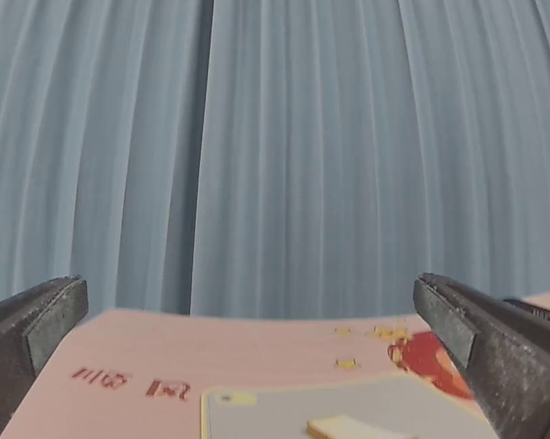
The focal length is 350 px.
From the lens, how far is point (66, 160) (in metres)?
1.193

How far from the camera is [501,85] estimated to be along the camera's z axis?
4.215 ft

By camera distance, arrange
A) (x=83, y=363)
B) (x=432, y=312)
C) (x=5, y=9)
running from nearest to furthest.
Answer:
(x=432, y=312) → (x=83, y=363) → (x=5, y=9)

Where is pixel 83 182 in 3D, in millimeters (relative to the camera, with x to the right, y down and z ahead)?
(-703, -108, 1196)

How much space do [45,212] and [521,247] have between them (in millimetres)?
1855

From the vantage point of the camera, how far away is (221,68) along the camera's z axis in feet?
3.931

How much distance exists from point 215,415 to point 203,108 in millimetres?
1080

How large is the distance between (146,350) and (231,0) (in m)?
1.266

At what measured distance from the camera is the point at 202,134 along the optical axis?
116.9 cm

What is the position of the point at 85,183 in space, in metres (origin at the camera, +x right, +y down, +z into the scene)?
(-0.697, -0.104, 1.197)

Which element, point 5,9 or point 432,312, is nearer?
point 432,312

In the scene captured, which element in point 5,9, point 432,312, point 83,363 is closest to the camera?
point 432,312

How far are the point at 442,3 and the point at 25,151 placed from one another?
188.7 centimetres

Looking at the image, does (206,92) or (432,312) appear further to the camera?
(206,92)

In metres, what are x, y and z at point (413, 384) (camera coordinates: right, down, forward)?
(0.166, 0.206, 0.418)

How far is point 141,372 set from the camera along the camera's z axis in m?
0.433

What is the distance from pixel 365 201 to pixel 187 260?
64.7cm

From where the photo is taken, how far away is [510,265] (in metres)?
1.294

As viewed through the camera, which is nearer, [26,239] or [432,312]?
[432,312]

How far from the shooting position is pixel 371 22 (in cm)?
125.8

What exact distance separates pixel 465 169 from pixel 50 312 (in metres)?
1.422

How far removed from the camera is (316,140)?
4.039 ft

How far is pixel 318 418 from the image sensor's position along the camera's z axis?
351 millimetres
